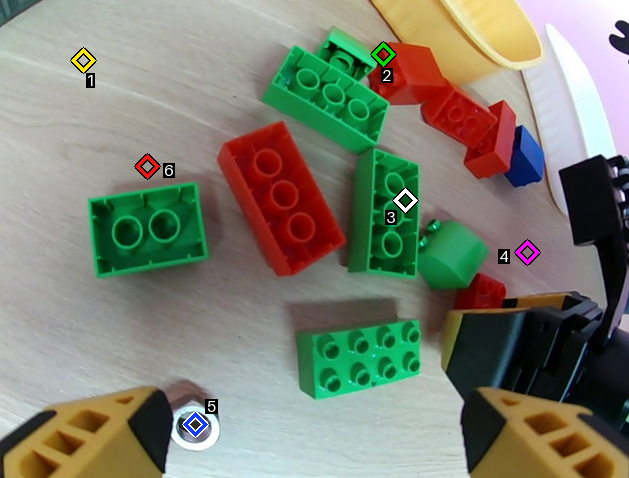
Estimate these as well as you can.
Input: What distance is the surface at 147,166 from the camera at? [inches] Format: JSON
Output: {"result_in": 5.8}
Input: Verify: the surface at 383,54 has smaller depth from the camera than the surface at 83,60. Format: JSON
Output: {"result": false}
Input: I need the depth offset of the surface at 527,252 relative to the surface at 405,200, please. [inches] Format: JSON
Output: {"result_in": 3.1}
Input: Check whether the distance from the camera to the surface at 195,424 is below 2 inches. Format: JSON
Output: {"result": false}
